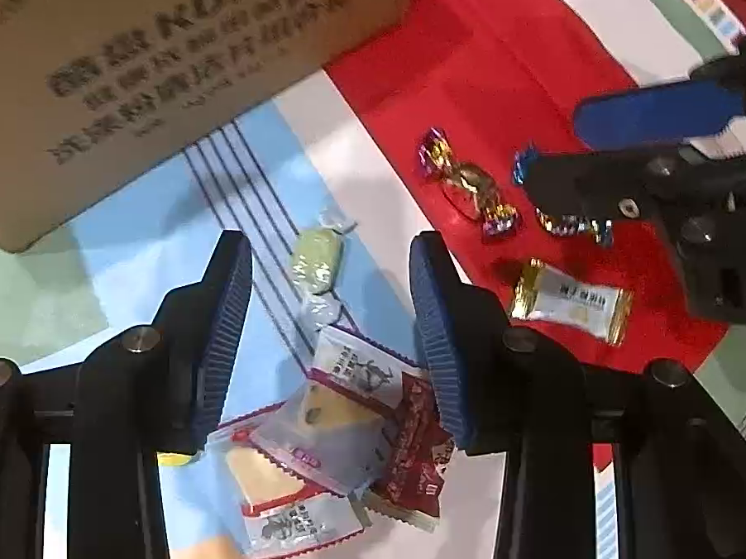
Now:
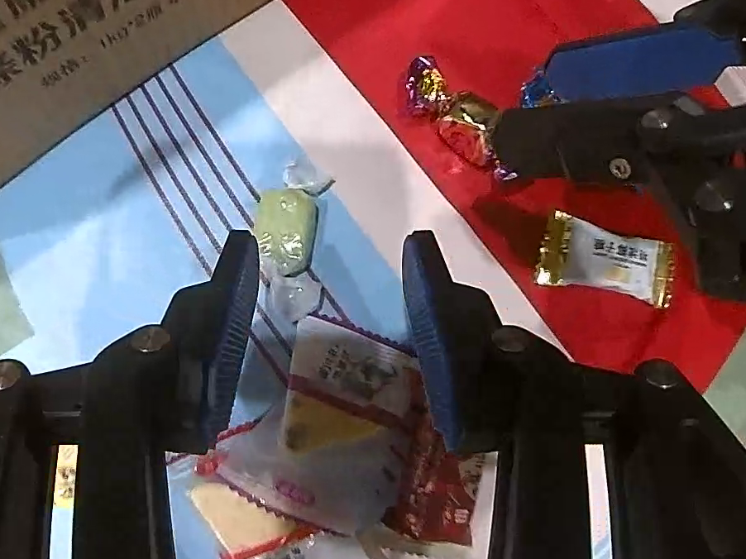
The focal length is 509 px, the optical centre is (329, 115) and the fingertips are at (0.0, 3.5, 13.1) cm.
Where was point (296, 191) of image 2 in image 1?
[327, 230]
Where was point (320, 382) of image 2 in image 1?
[334, 376]
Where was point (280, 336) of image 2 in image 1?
[306, 339]
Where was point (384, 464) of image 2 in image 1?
[377, 445]
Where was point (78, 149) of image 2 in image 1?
[155, 183]
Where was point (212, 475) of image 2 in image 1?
[244, 440]
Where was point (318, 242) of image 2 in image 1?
[341, 270]
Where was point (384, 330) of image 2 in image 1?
[385, 341]
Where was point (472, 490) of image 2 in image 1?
[441, 470]
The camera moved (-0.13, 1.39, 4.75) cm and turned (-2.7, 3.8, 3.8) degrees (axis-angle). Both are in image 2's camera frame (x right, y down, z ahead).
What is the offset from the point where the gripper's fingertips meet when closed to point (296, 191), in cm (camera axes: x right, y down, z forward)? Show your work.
In image 1: (327, 230)
Lens distortion: too large to triangulate
Estimated depth ≈ 15.7 cm
Right of the camera = (x - centre x) × depth / focal length = (296 - 329) × 15.7 / 509 = -1.0 cm
Down from the camera = (y - centre y) × depth / focal length = (191 - 115) × 15.7 / 509 = 2.3 cm
Offset = (right, down, depth) - fingertips = (-1.0, 2.3, 15.7) - (0.0, 3.5, 13.1) = (-1.0, -1.2, 2.6) cm
Between the fingers? no
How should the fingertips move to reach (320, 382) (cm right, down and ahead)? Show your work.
In image 1: (334, 376)
Lens distortion: too large to triangulate
Estimated depth ≈ 13.0 cm
Right of the camera ≈ -0.3 cm
Down from the camera ≈ 7.5 cm
Offset = (right, down, depth) - fingertips = (-0.3, 7.5, 13.0) - (0.0, 3.5, 13.1) = (-0.3, 4.0, -0.1) cm
Between the fingers? no
